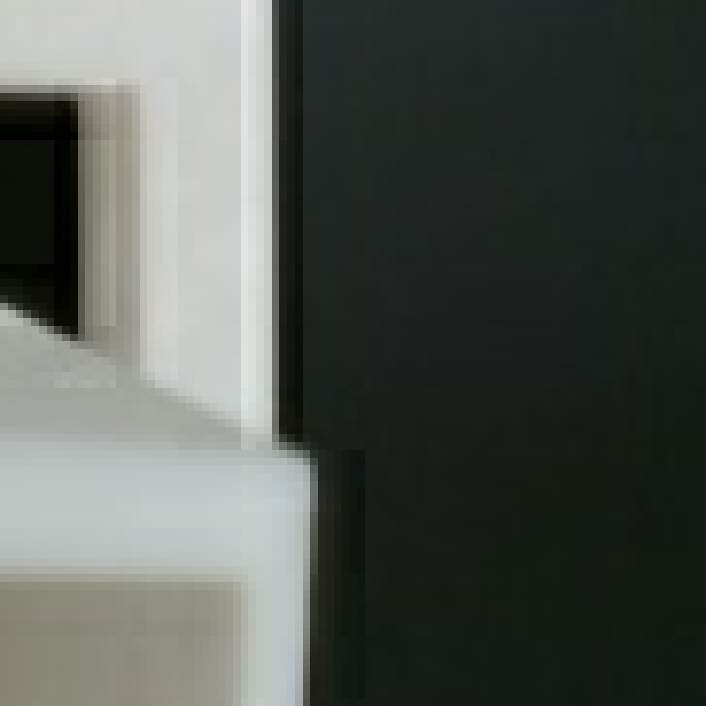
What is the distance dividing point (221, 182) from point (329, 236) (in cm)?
4.5

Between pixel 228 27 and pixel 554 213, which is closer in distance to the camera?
pixel 228 27

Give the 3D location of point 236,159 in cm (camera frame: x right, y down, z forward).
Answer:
(-1.6, -1.5, 16.9)

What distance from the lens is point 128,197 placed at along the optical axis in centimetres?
16.7

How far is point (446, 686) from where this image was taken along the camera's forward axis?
226 millimetres

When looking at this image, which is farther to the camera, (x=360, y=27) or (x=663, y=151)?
(x=663, y=151)

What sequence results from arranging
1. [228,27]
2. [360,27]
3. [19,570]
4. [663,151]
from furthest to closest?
[663,151] > [360,27] > [228,27] > [19,570]

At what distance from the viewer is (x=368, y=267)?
0.215 metres

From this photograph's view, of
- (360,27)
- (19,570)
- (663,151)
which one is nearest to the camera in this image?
(19,570)

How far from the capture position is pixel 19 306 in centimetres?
18.5

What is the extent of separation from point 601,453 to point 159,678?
16.8 cm

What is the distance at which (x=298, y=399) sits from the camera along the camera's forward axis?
209 millimetres

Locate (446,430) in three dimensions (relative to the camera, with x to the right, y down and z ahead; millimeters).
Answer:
(17, 8, 224)

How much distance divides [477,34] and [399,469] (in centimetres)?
4.6

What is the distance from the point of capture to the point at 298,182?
8.17 inches

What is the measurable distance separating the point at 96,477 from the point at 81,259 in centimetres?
12.4

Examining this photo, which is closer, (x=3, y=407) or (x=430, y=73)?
(x=3, y=407)

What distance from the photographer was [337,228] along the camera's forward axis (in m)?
0.211

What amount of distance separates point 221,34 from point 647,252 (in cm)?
10.7

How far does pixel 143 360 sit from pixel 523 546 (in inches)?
3.68

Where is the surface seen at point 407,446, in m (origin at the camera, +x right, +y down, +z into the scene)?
(0.010, 0.009, 0.220)

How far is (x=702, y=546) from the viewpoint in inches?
10.00

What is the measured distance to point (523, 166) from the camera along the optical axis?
229mm
